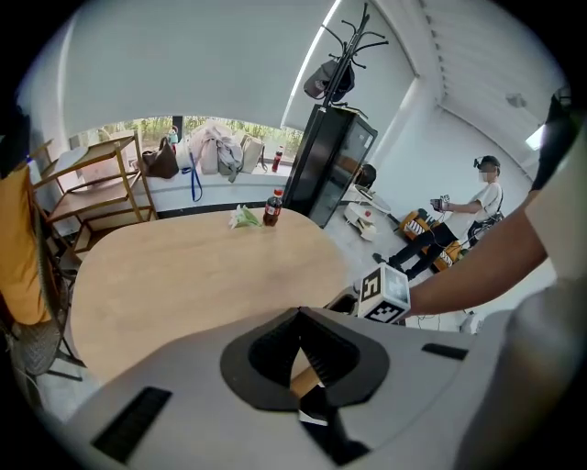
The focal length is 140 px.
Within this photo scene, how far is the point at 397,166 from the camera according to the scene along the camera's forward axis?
219.8cm

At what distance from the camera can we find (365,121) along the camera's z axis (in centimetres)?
72.6

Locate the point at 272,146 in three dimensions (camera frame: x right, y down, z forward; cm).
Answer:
(-22.7, -91.4, 124.8)

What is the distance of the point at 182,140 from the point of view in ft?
2.309

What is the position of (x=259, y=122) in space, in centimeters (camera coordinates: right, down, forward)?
(-29.9, -94.1, 93.1)

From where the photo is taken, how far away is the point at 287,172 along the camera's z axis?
1.324 meters

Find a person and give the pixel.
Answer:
(481, 198)

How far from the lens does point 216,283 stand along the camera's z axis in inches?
13.46

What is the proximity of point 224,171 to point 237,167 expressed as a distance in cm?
9.8

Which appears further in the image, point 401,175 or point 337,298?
point 401,175

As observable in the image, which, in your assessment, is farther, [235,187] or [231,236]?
[235,187]

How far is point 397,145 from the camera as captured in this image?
171.9 cm

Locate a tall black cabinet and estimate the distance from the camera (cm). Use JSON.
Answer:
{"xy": [335, 165], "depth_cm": 91.1}

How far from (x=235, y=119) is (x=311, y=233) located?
104.9cm

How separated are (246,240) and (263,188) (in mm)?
870

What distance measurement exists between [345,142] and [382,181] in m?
2.161

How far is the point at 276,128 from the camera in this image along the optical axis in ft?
3.405

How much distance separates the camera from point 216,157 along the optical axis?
0.802 m

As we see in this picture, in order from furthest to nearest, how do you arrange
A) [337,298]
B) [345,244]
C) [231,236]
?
[345,244], [231,236], [337,298]
